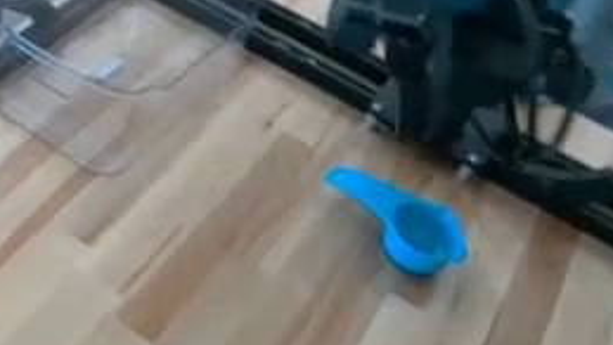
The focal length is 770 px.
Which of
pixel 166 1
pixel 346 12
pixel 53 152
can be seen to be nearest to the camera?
pixel 346 12

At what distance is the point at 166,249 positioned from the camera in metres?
0.632

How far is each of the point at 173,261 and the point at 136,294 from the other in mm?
49

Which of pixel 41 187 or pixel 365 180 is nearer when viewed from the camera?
pixel 41 187

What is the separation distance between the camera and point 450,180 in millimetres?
815

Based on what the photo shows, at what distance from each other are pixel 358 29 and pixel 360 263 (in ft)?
0.740

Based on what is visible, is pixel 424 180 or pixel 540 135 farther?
pixel 540 135

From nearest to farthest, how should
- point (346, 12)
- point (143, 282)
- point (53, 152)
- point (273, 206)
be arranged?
point (346, 12)
point (143, 282)
point (53, 152)
point (273, 206)

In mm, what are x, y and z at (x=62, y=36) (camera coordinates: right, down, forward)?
(-249, -140, 773)

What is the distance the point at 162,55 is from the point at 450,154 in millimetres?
314

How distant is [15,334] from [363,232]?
13.02 inches

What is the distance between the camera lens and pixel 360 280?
2.235 feet

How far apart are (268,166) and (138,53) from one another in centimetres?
19.1

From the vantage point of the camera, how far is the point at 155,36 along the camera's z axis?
0.827 m

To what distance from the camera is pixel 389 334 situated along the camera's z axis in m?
0.649

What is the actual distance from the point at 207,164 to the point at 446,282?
0.240 m

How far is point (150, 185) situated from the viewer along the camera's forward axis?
0.675 meters

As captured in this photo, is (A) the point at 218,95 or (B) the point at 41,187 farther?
(A) the point at 218,95

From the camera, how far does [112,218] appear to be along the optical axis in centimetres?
63.5

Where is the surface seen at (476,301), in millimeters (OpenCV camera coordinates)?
(147, 116, 709)

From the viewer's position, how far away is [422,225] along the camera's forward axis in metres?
0.712

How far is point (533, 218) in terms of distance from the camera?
32.13 inches

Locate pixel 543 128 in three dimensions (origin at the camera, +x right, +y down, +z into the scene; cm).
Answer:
(25.1, -4.4, 91.6)
